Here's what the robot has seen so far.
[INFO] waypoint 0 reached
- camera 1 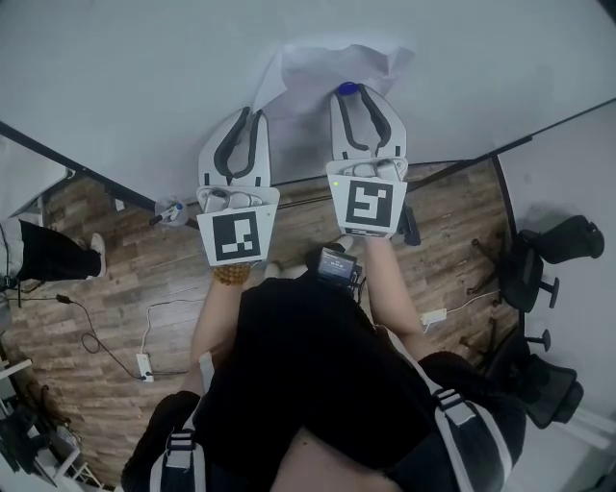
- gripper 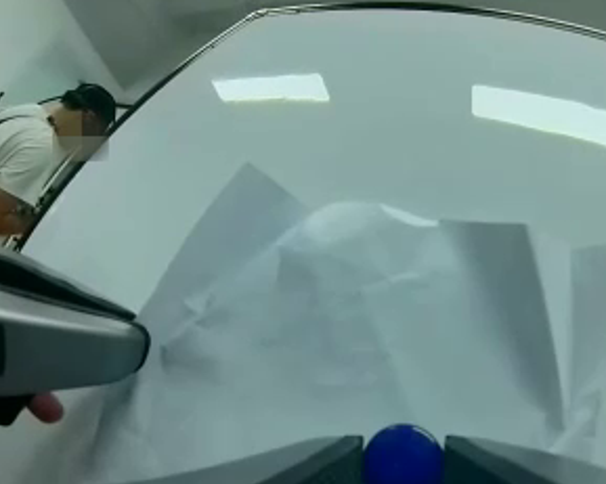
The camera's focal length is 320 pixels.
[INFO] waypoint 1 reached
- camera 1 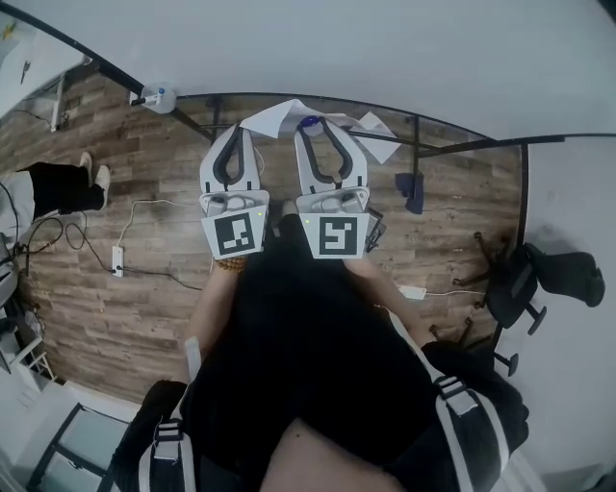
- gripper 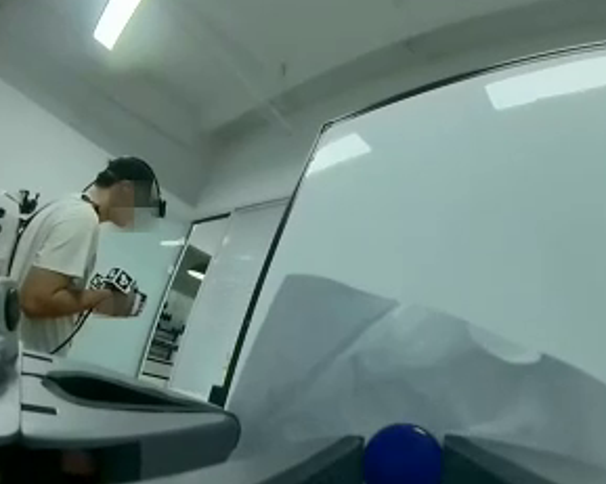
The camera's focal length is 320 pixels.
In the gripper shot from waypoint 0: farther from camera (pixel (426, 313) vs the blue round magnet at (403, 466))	pixel (426, 313)
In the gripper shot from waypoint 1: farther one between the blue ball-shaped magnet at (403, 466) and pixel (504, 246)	pixel (504, 246)
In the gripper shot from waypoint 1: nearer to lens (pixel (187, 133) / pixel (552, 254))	pixel (552, 254)
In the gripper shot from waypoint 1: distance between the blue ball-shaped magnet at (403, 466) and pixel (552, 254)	24.9 centimetres
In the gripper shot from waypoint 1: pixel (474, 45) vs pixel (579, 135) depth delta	137.9 centimetres
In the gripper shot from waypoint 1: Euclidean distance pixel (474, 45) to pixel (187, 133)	274.0 centimetres
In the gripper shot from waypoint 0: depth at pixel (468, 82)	19.9 centimetres
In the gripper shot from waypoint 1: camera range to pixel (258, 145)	309.8 centimetres
